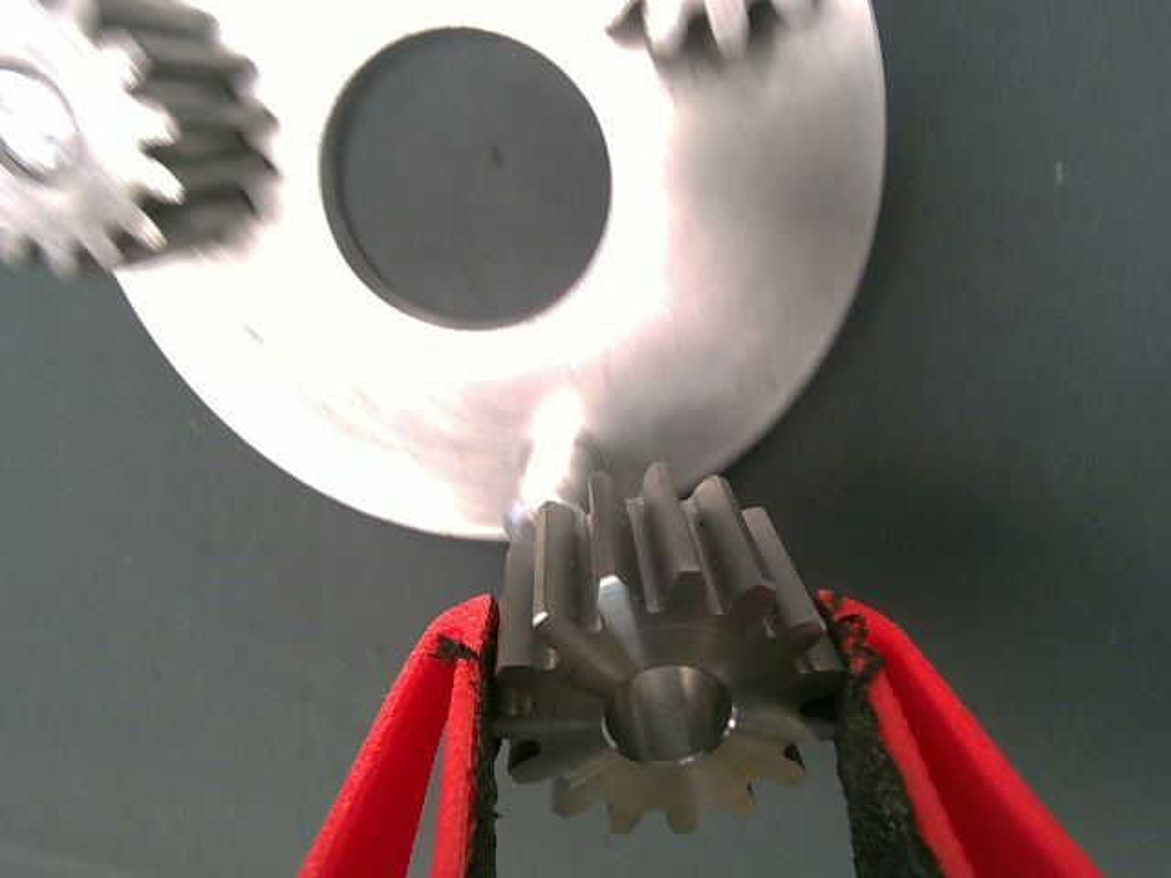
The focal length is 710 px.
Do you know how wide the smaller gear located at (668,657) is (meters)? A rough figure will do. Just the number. 0.04
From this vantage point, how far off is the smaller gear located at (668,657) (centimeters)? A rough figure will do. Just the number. 8
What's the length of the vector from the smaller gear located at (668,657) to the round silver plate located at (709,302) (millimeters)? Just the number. 72
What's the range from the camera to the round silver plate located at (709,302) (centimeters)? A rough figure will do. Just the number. 13
